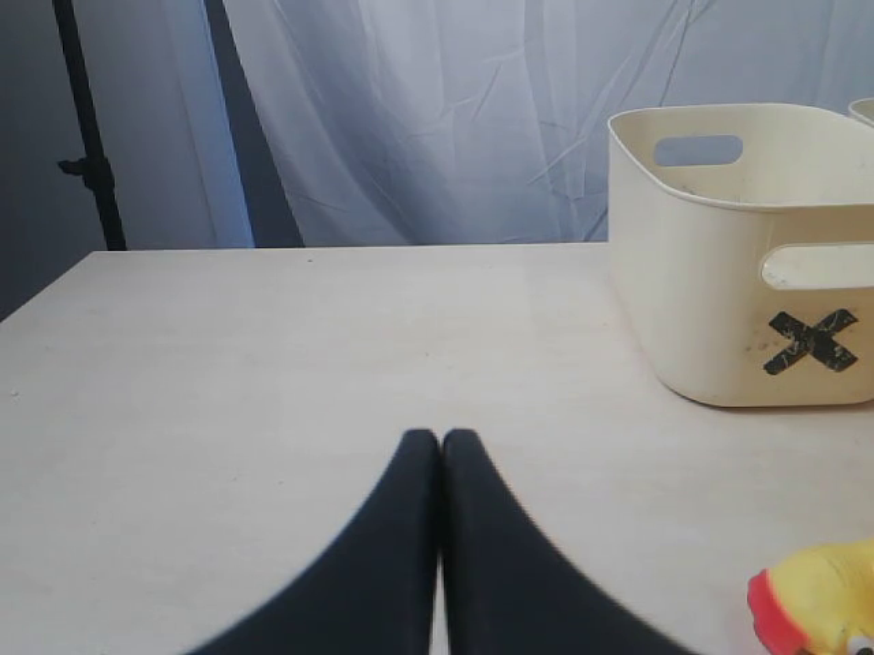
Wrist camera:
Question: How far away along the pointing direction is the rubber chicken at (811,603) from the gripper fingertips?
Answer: Still 4.6 in.

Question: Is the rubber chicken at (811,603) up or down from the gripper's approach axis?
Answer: Go down.

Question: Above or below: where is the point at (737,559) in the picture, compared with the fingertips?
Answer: The point at (737,559) appears below the fingertips in the picture.

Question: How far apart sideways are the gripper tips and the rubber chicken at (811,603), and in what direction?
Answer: Just about 6.0 in right.

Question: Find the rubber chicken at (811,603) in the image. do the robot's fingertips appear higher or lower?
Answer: In the image, the robot's fingertips appear higher than the rubber chicken at (811,603).

